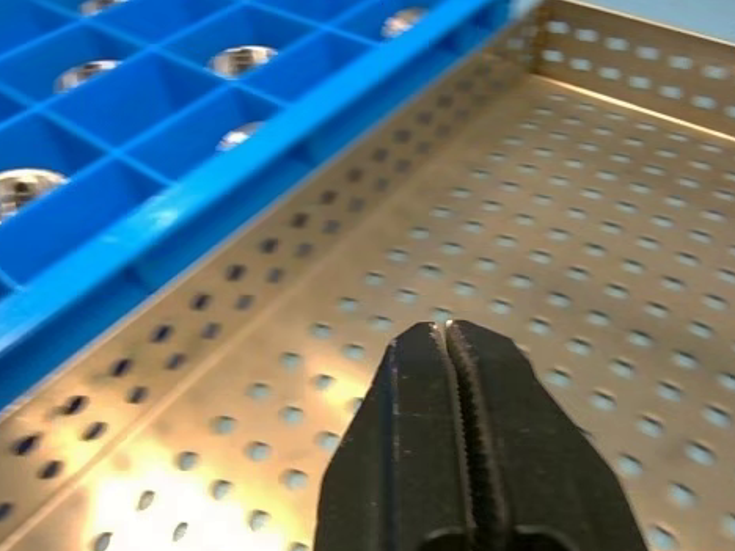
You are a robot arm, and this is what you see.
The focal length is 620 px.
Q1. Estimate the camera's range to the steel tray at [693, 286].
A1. 23.8cm

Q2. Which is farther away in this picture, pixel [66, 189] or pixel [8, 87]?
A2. Pixel [8, 87]

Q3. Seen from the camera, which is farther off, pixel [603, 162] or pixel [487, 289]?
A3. Pixel [603, 162]

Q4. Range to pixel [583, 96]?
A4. 32.2cm

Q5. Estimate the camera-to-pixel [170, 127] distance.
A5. 24.2cm

